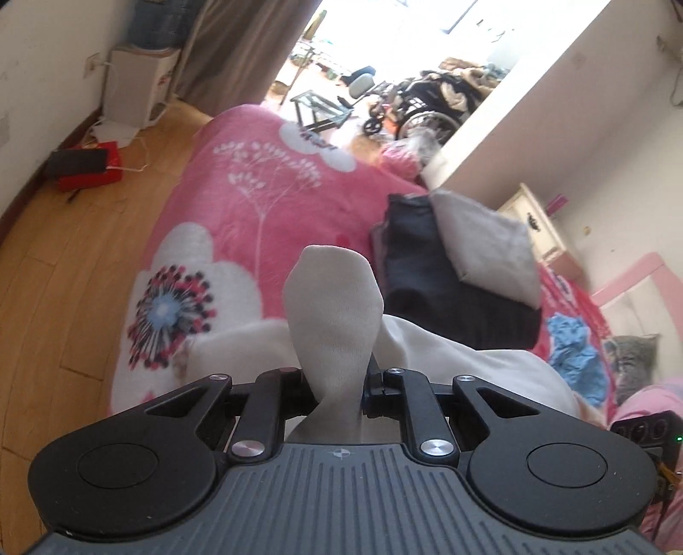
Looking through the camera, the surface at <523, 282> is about 45.7 centimetres away.
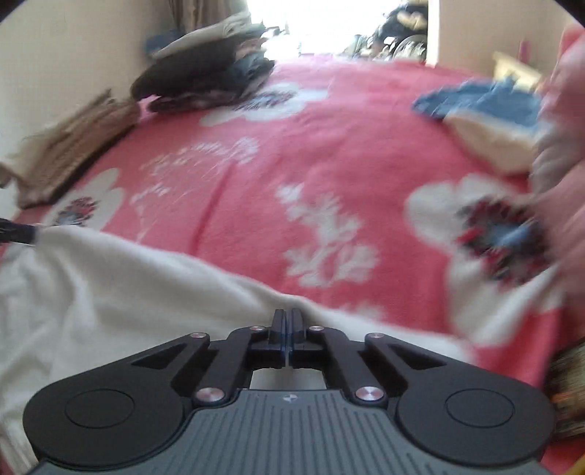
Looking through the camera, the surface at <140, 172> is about 35.7 centimetres away.
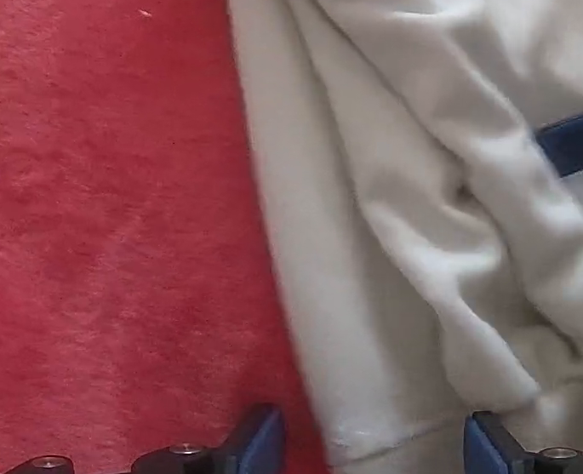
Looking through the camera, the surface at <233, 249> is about 14.7 centimetres away.
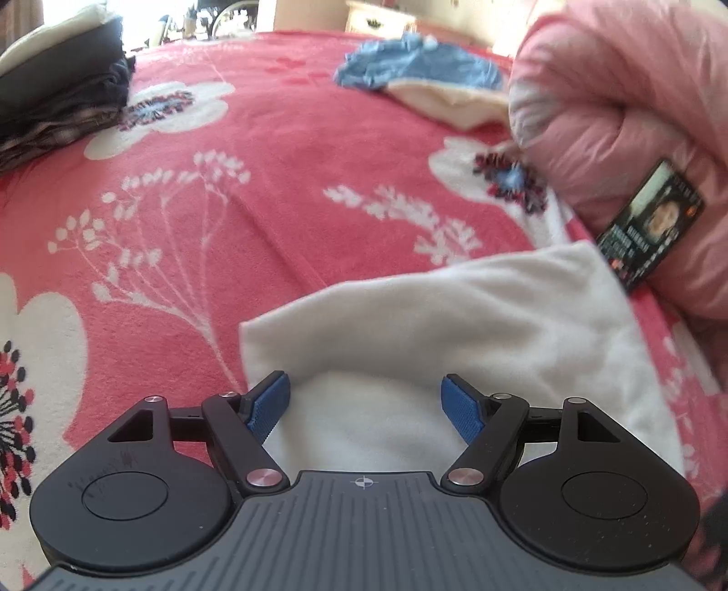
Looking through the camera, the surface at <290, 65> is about 51.3 centimetres away.
